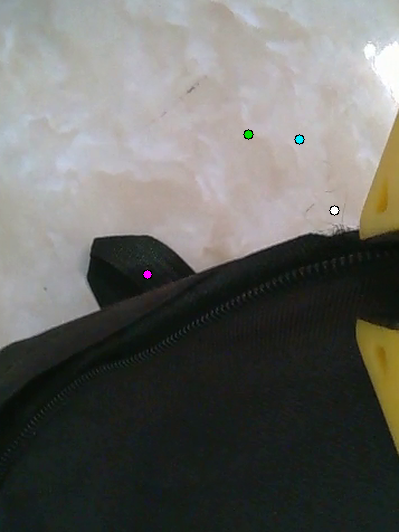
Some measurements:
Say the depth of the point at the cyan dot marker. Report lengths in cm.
About 21.4 cm

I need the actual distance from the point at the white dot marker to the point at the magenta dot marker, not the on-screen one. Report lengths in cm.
About 9.6 cm

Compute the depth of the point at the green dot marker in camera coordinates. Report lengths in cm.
About 21.5 cm

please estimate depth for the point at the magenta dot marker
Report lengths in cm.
About 20.1 cm

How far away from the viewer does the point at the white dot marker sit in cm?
About 21.3 cm

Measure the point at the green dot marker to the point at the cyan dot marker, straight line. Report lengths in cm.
About 2.5 cm

